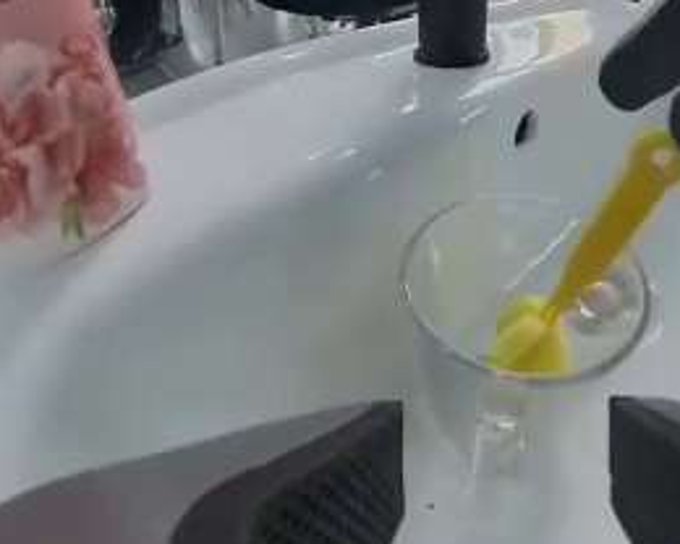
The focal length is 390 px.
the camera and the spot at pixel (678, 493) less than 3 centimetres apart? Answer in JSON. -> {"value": false}
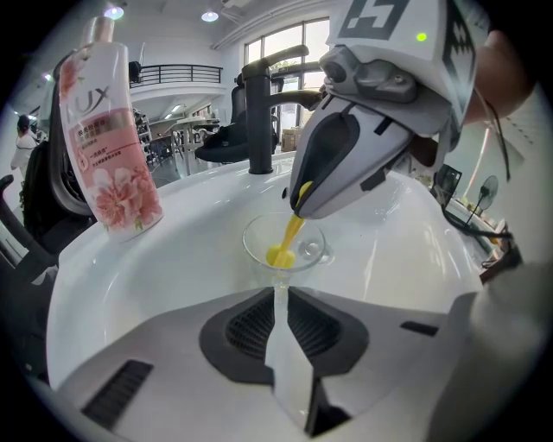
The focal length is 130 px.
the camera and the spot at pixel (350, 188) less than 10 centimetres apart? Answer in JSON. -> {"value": true}
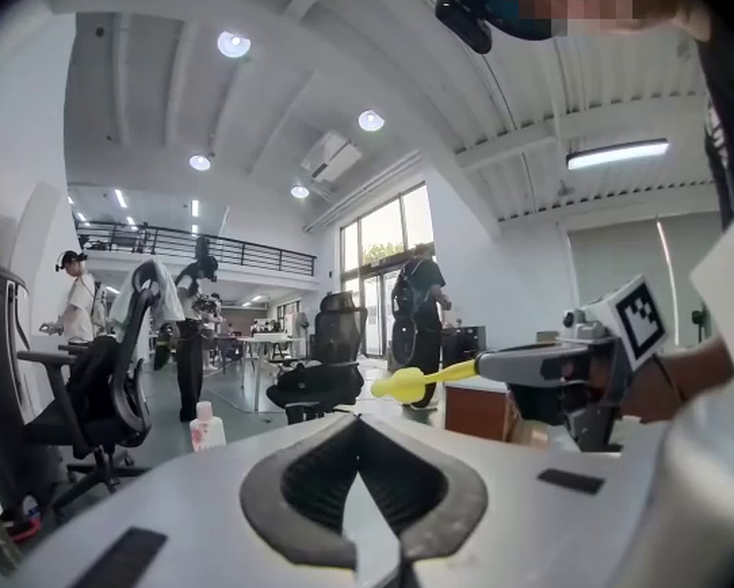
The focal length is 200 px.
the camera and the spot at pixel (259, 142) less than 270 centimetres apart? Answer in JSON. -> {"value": false}
